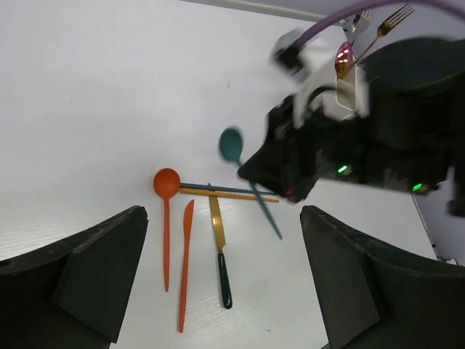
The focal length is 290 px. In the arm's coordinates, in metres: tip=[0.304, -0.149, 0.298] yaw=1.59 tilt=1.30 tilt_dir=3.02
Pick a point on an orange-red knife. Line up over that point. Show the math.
Orange-red knife: at (189, 209)
Where the gripper would land: (135, 260)
Gap right in the image ≈ 0.073 m
Gap up in the image ≈ 0.081 m
Image right, in the arm's axes = (cos(yaw), sin(yaw)) = (cos(1.59), sin(1.59)) = (-0.019, 1.000)
Image up, in the arm's axes = (-sin(yaw), cos(yaw)) = (-1.000, -0.019)
Move = gap right × image right + gap up × image up = 0.073 × (-0.019, 1.000) + 0.081 × (-1.000, -0.019) = (-0.082, 0.071) m
Goal = tip + move = (0.304, -0.149) + (-0.082, 0.071) = (0.222, -0.078) m
Distance to move = √((-0.082)² + 0.071²) = 0.108 m
Lined up to begin with (within 0.02 m)? 0.108 ≥ 0.02, so no
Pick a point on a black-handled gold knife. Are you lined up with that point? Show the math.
Black-handled gold knife: at (216, 221)
Where the gripper would land: (135, 260)
Gap right in the image ≈ 0.118 m
Gap up in the image ≈ 0.066 m
Image right, in the arm's axes = (cos(yaw), sin(yaw)) = (cos(1.59), sin(1.59)) = (-0.019, 1.000)
Image up, in the arm's axes = (-sin(yaw), cos(yaw)) = (-1.000, -0.019)
Move = gap right × image right + gap up × image up = 0.118 × (-0.019, 1.000) + 0.066 × (-1.000, -0.019) = (-0.068, 0.117) m
Goal = tip + move = (0.304, -0.149) + (-0.068, 0.117) = (0.236, -0.032) m
Distance to move = √((-0.068)² + 0.117²) = 0.135 m
Lined up (within 0.02 m)? 0.135 ≥ 0.02, so no
